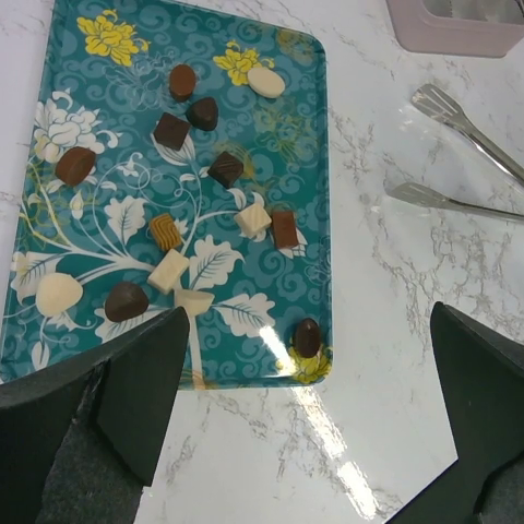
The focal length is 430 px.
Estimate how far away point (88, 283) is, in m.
0.354
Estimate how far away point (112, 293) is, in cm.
34.1
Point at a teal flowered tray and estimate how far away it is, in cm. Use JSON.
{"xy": [112, 54], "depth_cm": 40.6}
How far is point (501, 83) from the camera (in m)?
0.582
